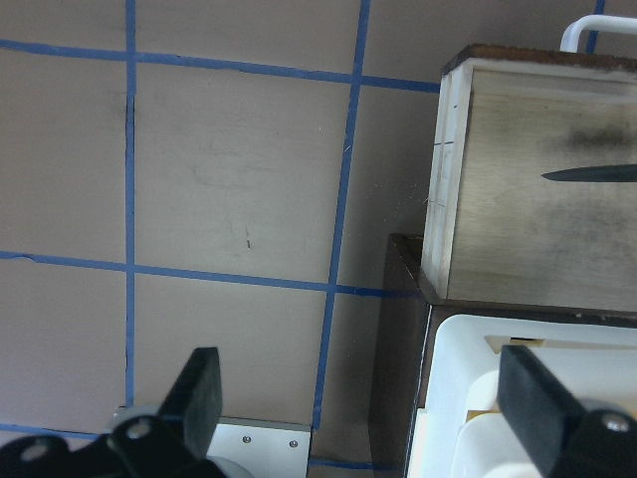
Prompt: Please report the distance between the fingertips and the handle. Reply in plain English.
Response: About 33.4cm straight-line.

